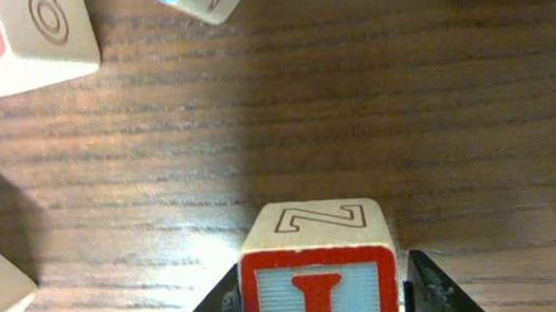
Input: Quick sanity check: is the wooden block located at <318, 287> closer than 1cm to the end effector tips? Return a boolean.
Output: False
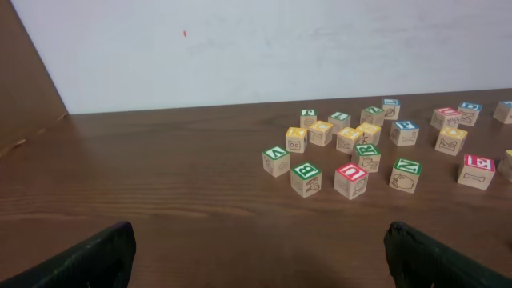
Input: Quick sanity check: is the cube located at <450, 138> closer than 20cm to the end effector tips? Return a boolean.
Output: False
